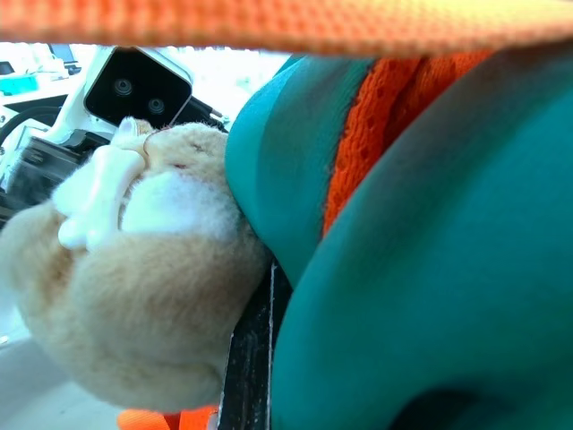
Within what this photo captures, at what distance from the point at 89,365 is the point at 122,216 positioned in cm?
3.4

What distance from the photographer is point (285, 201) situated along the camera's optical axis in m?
0.067

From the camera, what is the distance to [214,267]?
72 mm

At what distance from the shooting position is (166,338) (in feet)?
0.245

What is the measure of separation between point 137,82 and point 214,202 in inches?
4.56

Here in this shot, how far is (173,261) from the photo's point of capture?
0.233 ft

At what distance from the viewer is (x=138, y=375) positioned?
75 millimetres

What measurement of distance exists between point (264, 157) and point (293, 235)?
17 millimetres

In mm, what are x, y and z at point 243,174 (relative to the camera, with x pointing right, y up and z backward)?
(-8, 8, -73)

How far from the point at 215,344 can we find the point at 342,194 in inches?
1.74

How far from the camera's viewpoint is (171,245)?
0.235 feet

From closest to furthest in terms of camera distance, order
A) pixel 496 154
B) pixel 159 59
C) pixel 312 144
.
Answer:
1. pixel 496 154
2. pixel 312 144
3. pixel 159 59

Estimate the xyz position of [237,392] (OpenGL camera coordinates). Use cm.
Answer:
(-0.8, -3.1, -6.1)

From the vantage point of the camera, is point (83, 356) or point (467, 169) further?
point (83, 356)

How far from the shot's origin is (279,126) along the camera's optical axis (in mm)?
68

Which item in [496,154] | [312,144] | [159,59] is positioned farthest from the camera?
[159,59]

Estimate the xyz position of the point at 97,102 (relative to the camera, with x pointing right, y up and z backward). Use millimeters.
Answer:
(-84, 51, -159)

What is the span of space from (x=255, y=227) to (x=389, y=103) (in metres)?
0.034

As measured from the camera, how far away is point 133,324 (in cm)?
7.3

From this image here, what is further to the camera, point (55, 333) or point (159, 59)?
point (159, 59)

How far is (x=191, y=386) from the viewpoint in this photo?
0.077 metres

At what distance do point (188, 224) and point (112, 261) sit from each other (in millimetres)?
16

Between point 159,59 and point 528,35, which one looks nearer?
point 528,35
